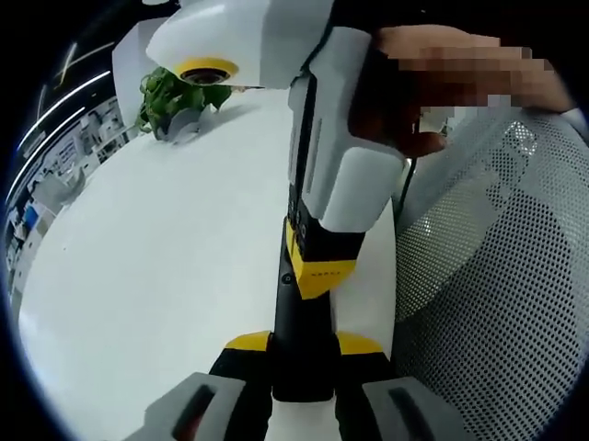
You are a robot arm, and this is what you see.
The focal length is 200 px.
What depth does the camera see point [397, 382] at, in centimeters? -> 5.2 cm
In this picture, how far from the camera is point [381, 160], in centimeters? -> 4.9 cm
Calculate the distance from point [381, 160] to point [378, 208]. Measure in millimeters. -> 18 mm
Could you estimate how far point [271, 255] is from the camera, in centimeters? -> 17.1 cm
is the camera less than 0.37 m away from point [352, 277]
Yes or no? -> yes
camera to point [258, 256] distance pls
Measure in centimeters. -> 17.0 cm
